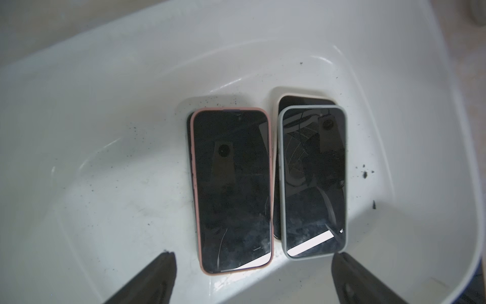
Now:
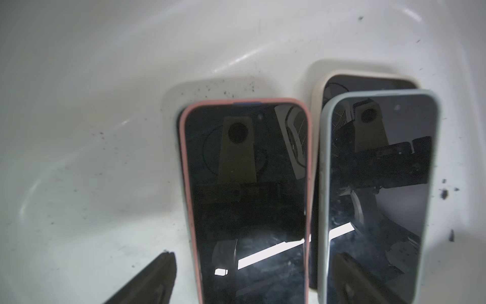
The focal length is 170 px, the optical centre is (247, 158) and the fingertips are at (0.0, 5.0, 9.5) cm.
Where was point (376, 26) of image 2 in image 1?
[310, 68]
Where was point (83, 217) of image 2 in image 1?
[115, 186]
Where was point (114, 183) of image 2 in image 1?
[140, 162]
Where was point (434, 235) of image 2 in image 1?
[361, 204]
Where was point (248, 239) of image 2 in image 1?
[232, 200]
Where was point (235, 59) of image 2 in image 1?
[224, 84]
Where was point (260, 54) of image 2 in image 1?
[240, 81]
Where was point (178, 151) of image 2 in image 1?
[187, 139]
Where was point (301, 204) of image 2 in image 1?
[267, 175]
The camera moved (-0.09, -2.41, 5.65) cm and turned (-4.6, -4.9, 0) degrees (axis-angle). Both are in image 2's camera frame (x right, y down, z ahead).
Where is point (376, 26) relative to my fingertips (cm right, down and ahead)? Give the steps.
Match in image 1: (310, 68)
Lens distortion: small
Corrected for the turn = (310, 68) rotated by (4.6, 4.9, 0) degrees = (331, 46)
Parallax in x = 331 - 376 = -45 px
Pixels from centre = 331 - 247 = 84 px
Depth = (focal length * move right - pixels from centre * move ahead) / parallax = (170 * (-0.09) - 84 * 5.65) / (-45) = (-15.3 - 474.6) / (-45) = -489.9 / (-45) = 10.9 cm
Right of the camera ~ 8.2 cm
Down from the camera ~ -8.0 cm
Offset = (right, down, depth) - fingertips = (8.2, -8.0, 10.9) - (0.0, 5.0, 9.5) = (8.2, -13.0, 1.4) cm
Would closing now pinch that exact spot? no
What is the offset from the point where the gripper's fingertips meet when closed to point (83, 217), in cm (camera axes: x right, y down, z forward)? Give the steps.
Match in image 1: (115, 186)
Lens distortion: small
Corrected for the turn = (115, 186) rotated by (4.6, 4.9, 0) degrees = (138, 171)
Parallax in x = 138 - 83 = 55 px
Pixels from centre = 138 - 247 = -109 px
Depth = (focal length * move right - pixels from centre * move ahead) / parallax = (170 * (-0.09) - (-109) * 5.65) / 55 = (-15.3 - (-615.85)) / 55 = 600.55 / 55 = 10.9 cm
Right of the camera ~ -10.6 cm
Down from the camera ~ 3.5 cm
Offset = (right, down, depth) - fingertips = (-10.6, 3.5, 10.9) - (0.0, 5.0, 9.5) = (-10.6, -1.5, 1.4) cm
Would closing now pinch that exact spot? no
